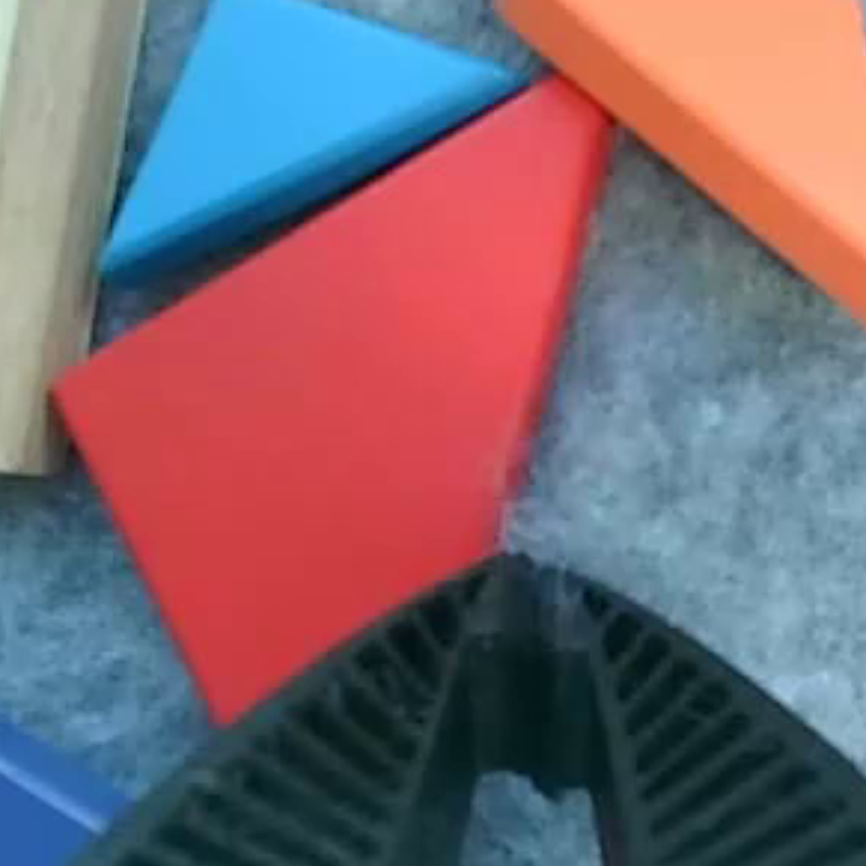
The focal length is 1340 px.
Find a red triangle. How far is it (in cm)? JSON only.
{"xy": [302, 444], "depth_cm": 12.7}
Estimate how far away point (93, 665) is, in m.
0.136
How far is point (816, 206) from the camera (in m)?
0.118
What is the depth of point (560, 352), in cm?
13.4
